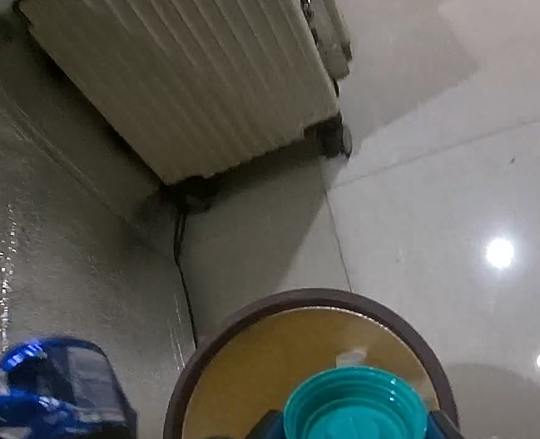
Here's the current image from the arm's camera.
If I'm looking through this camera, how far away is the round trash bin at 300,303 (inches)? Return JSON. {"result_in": 15.1}
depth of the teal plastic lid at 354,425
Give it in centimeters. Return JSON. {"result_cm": 13.0}
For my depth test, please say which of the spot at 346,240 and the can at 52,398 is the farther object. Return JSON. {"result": "spot at 346,240"}
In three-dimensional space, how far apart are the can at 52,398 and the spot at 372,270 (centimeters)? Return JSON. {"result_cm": 54.2}
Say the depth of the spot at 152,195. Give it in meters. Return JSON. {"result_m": 0.818}
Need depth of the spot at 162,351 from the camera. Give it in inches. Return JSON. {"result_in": 24.2}
